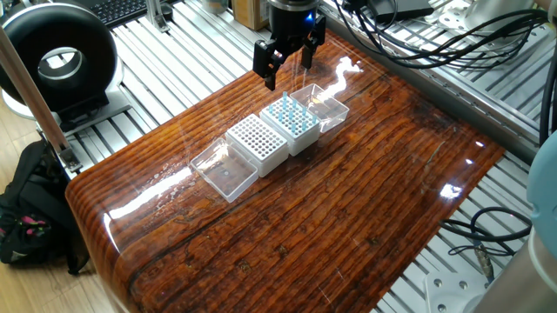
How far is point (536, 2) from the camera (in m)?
0.368
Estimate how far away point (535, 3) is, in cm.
37.1
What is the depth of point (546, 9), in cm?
36.4
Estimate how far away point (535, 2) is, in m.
0.370
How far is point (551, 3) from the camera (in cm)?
35.2
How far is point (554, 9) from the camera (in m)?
0.352
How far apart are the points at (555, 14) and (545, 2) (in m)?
0.014
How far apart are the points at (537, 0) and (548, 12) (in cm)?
1.5
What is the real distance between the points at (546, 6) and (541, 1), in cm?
0.6
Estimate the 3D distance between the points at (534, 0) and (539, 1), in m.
0.006
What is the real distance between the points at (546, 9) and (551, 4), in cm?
1.0
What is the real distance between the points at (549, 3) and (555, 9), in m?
0.007
